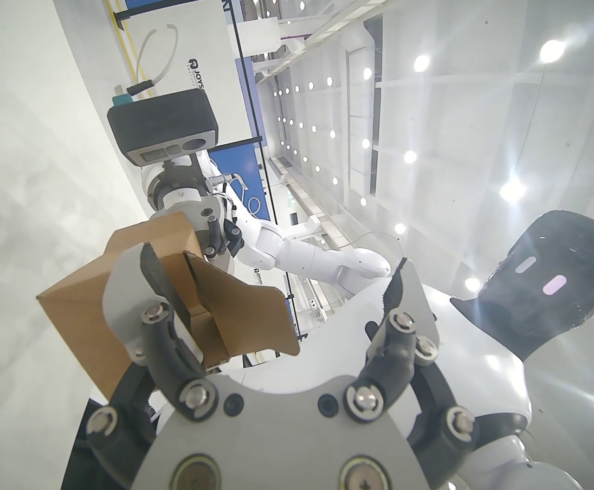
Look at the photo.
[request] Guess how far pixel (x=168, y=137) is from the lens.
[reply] 0.145 m
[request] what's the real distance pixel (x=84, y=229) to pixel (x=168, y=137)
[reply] 0.367 m
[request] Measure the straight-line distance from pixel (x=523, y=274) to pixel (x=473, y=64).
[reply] 4.284 m
